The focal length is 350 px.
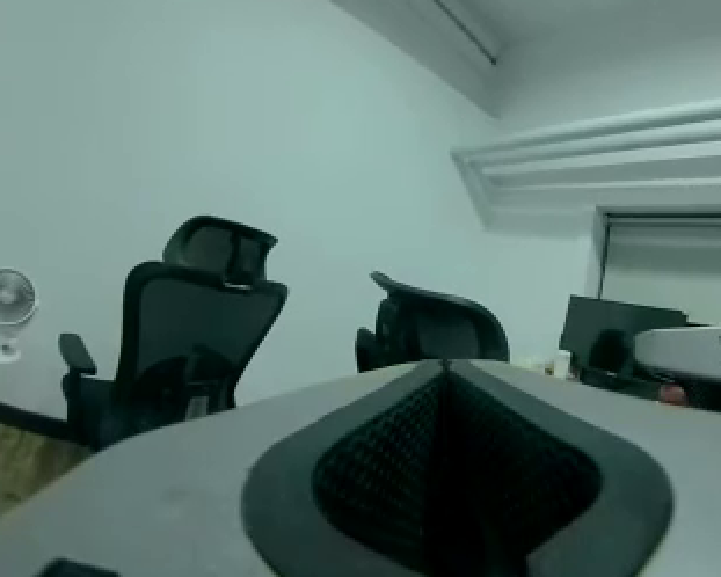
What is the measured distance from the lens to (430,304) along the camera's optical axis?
2.074ft

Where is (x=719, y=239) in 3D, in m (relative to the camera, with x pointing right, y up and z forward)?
(1.885, 0.131, 1.271)

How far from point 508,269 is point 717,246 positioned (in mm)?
1301

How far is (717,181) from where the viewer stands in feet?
3.781

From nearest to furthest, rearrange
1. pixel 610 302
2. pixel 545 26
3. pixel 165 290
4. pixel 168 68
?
pixel 165 290 < pixel 168 68 < pixel 610 302 < pixel 545 26

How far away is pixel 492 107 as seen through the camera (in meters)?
2.354

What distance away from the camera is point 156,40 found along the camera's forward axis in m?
1.213

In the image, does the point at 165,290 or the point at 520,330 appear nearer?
the point at 165,290

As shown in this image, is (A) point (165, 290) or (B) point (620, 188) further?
(B) point (620, 188)

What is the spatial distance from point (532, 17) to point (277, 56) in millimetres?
1985

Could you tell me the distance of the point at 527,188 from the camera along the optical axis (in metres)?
2.181

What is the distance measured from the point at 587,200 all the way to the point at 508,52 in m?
1.554

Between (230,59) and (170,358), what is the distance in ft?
4.249

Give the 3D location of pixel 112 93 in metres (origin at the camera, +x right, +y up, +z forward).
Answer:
(-1.071, 0.719, 1.197)

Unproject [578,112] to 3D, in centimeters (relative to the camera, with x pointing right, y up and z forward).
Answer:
(137.8, 107.8, 174.0)

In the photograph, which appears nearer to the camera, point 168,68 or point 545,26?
point 168,68

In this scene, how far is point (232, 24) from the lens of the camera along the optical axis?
134.5cm

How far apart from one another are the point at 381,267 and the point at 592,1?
7.698ft

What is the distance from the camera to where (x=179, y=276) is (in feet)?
2.892

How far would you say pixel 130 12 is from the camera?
1.125 m

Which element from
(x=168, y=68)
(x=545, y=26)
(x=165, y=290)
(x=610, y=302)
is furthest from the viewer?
(x=545, y=26)

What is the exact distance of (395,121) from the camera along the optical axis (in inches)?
74.72

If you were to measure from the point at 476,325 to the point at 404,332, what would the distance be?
15.3 centimetres
